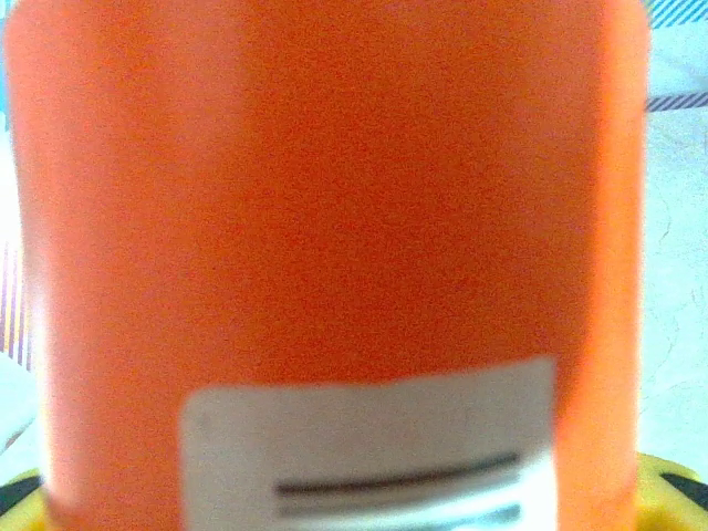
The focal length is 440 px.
Measured from the camera, pixel column 644, row 190 is 43.8 cm away.
Measured from the camera, pixel column 647, row 334 is 32.5 cm away.
Measured from the camera, pixel column 691, row 188 is 41.7 cm away.
Measured from the camera, pixel column 684, row 134 is 48.1 cm away.
Measured from the camera, pixel column 653, row 408 is 28.7 cm away.
Measured from the camera, pixel column 664, row 40 is 52.7 cm away.
